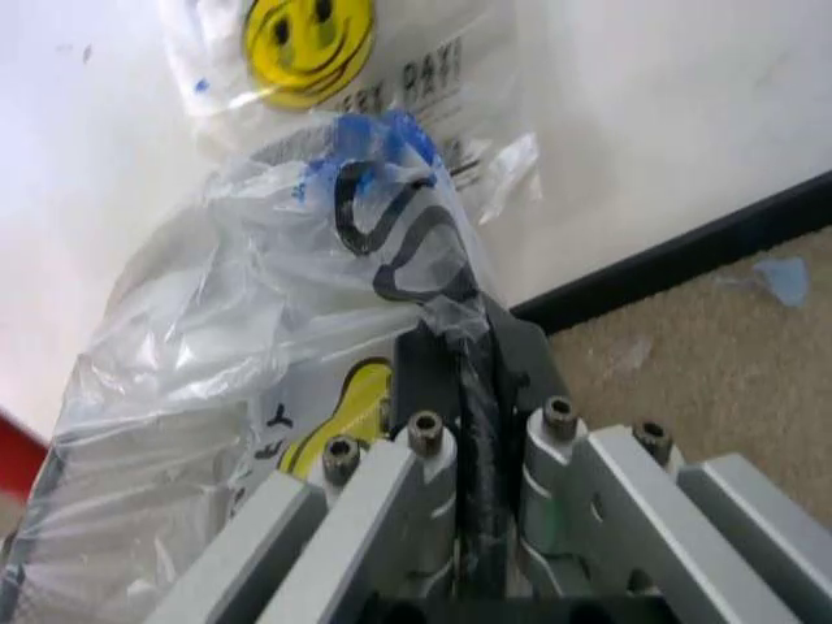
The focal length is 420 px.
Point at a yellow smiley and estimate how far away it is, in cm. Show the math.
Location: (307, 46)
Edge pixels: (246, 54), (368, 54)
Apparent size = 368 - 246 = 122 px
Physical size ≈ 9.7 cm
Distance = focal length × physical size / apparent size = 420 × 9.7 / 122 = 33.4 cm
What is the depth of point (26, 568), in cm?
17.1
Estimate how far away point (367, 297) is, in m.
0.13
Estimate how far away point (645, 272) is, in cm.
48.0
